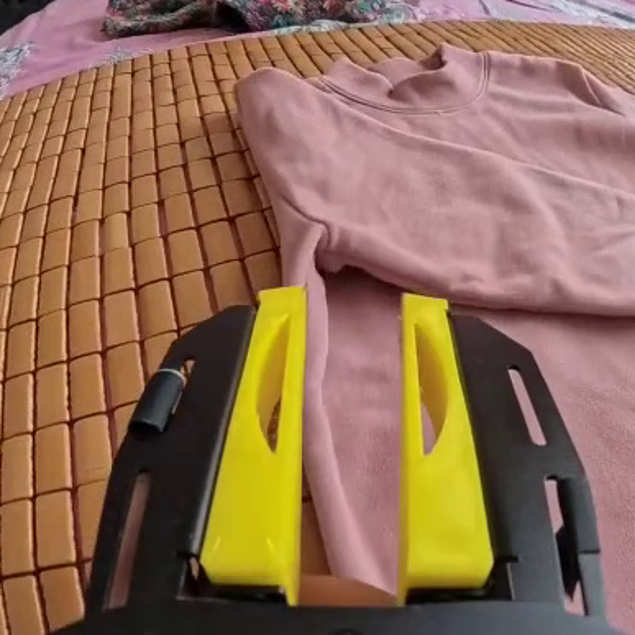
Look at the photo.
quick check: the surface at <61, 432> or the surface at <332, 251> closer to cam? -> The surface at <61, 432>.
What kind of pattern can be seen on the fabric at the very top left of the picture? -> A floral pattern
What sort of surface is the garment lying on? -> It is lying on a brown mat made of many small rectangular tiles.
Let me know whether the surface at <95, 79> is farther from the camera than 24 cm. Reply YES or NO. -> YES.
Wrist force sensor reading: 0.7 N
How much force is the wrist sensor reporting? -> The wrist sensor is reporting 0.7 N.
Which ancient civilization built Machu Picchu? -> The Inca
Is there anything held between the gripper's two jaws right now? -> No, the jaws are open and nothing is gripped between them.
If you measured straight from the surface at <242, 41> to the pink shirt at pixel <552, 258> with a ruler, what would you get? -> 50.4 cm.
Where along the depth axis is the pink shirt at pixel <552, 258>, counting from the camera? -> 29.6 cm.
